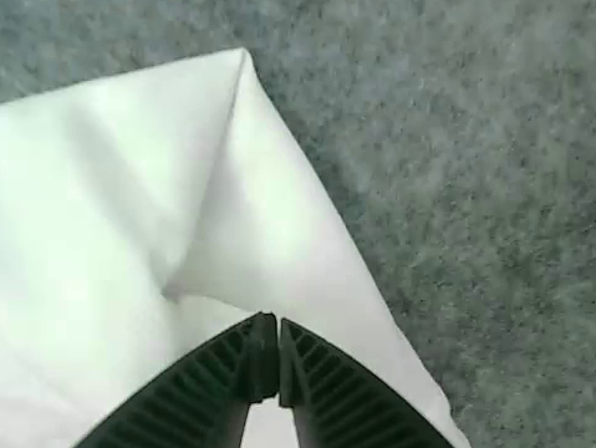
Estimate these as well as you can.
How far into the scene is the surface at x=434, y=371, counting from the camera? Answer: Estimated at 0.160 metres.
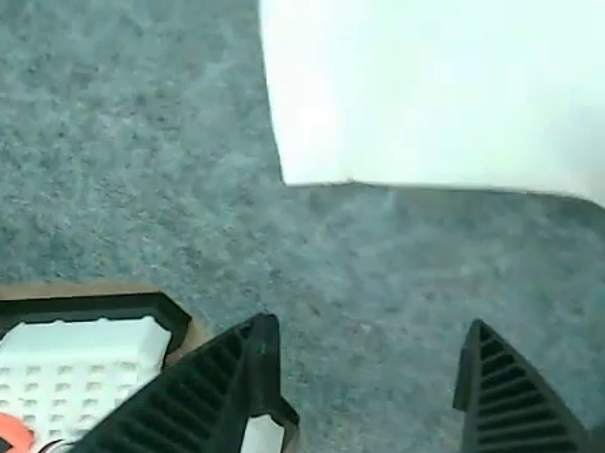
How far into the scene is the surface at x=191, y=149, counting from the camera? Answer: Estimated at 0.160 metres.
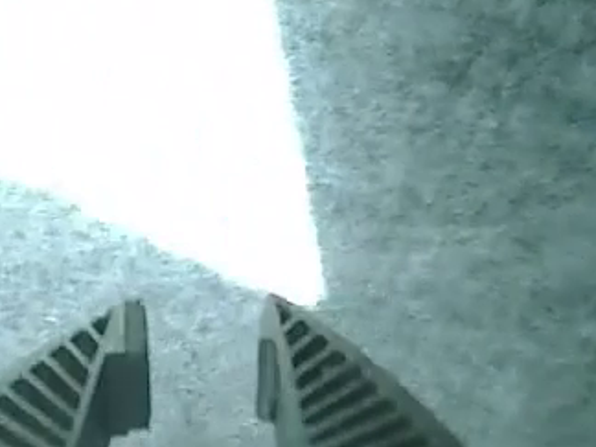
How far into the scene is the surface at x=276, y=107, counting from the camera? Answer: Estimated at 0.198 metres.
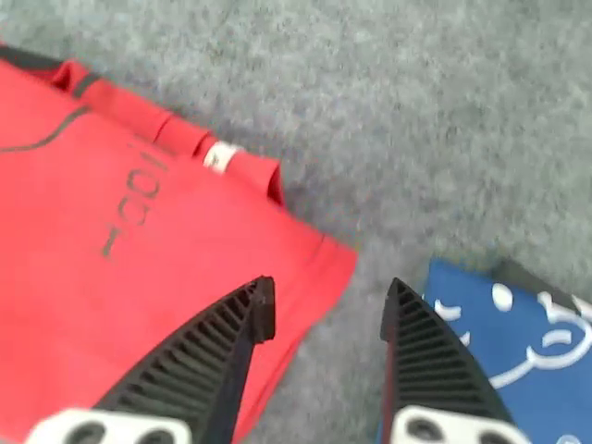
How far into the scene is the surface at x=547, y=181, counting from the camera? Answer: Estimated at 0.204 metres.
